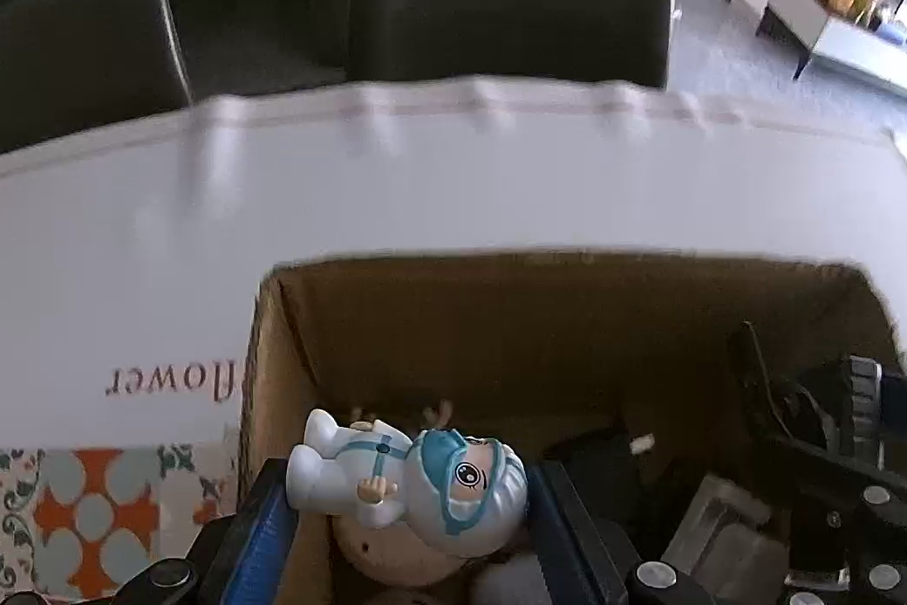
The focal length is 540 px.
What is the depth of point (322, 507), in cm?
10.7
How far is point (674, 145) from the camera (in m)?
0.413
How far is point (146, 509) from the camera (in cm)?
27.2
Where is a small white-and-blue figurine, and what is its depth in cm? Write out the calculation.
Position in the image: (459, 491)
Edge pixels: (292, 451), (524, 510)
Apparent span = sqrt((524 - 292)**2 + (510 - 451)**2) = 239 px
Actual span ~ 5.0 cm
Distance = focal length * actual span / apparent span = 540 * 5.0 / 239 = 11.3 cm
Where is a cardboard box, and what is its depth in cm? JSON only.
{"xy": [541, 345], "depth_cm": 21.2}
